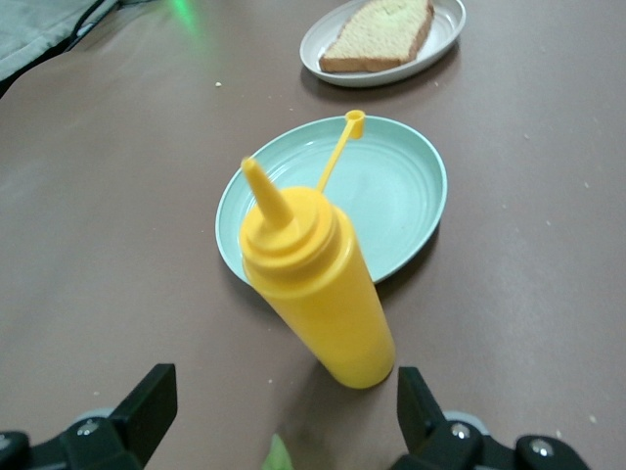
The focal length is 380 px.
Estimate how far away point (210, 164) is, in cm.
43.3
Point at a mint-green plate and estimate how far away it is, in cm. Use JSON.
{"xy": [387, 181], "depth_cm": 33.4}
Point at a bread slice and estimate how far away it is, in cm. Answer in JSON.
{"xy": [381, 38], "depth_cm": 44.6}
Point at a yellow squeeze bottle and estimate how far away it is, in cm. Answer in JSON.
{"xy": [303, 258], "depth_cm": 13.1}
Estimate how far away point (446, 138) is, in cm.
35.3
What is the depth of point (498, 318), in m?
0.244
